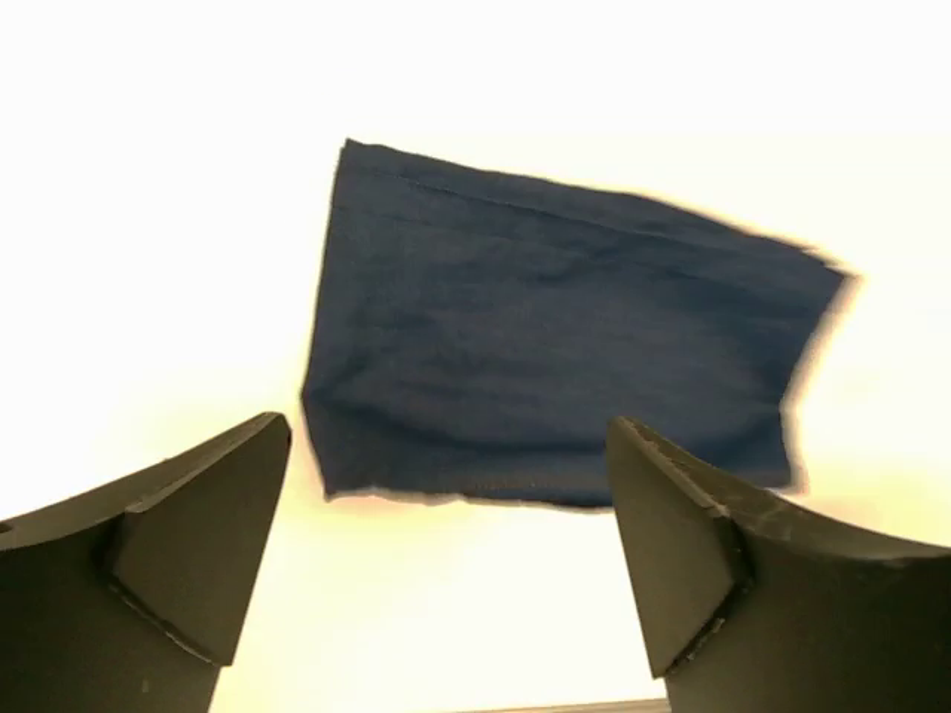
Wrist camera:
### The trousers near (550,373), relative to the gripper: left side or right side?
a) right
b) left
a

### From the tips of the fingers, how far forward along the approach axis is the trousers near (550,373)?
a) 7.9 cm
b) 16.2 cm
b

